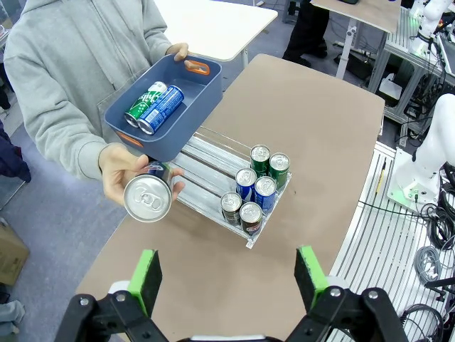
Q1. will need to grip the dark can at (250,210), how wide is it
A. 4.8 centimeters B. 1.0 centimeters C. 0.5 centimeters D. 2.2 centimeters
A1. A

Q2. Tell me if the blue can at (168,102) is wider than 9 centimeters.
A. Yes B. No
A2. B

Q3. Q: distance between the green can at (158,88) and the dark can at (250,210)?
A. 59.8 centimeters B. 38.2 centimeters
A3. B

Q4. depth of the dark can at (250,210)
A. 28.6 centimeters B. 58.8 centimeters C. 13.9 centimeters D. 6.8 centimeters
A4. B

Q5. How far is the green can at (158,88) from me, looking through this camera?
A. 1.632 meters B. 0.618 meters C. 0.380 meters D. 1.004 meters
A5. B

